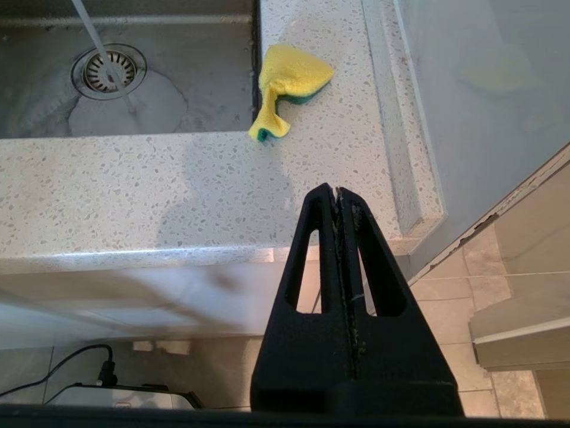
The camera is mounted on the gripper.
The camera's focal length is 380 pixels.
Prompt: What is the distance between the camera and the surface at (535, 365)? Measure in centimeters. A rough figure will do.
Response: 71 cm

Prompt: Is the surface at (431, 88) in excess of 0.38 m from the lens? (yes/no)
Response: no

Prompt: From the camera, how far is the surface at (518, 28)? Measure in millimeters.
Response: 194 mm

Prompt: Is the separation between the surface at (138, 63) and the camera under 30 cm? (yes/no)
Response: no

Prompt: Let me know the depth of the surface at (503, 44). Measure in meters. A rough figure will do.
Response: 0.20 m

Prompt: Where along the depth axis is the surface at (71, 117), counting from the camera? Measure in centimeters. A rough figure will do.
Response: 59 cm

